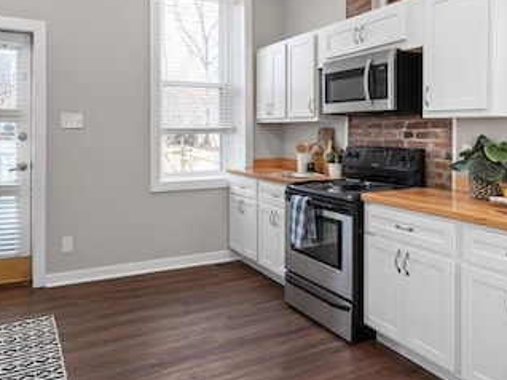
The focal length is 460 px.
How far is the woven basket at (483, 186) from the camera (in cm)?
248.9
